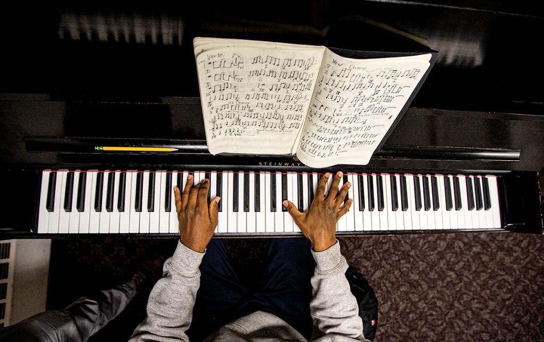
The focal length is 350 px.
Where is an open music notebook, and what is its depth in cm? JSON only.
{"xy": [300, 99], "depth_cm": 64.8}
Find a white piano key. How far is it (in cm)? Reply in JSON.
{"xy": [43, 203], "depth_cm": 86.5}
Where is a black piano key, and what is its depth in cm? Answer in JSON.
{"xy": [68, 191], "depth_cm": 86.9}
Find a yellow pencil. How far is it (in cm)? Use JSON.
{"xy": [135, 149], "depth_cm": 81.4}
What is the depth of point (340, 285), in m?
0.899
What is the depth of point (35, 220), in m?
0.860
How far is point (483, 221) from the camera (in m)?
0.983
